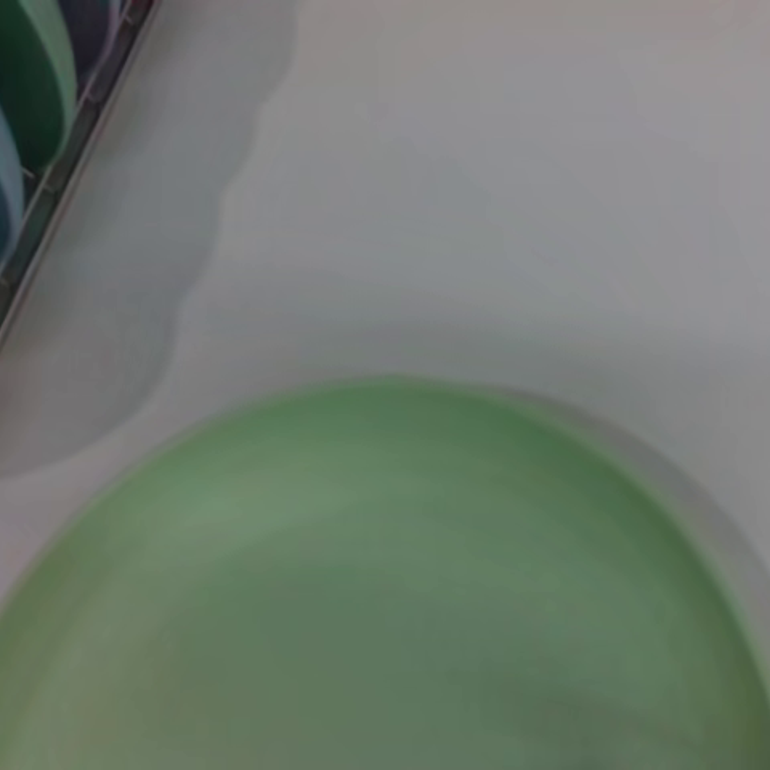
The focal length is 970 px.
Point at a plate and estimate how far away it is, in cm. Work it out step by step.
Location: (392, 610)
Endpoints: (28, 574), (765, 574)
Span in pixels = 765 - 28 = 737 px
Physical span ≈ 19.2 cm
Distance = focal length · physical span / span in pixels = 970 · 19.2 / 737 = 25.3 cm
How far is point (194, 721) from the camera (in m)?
0.260
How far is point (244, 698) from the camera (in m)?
0.259
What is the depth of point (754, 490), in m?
0.250
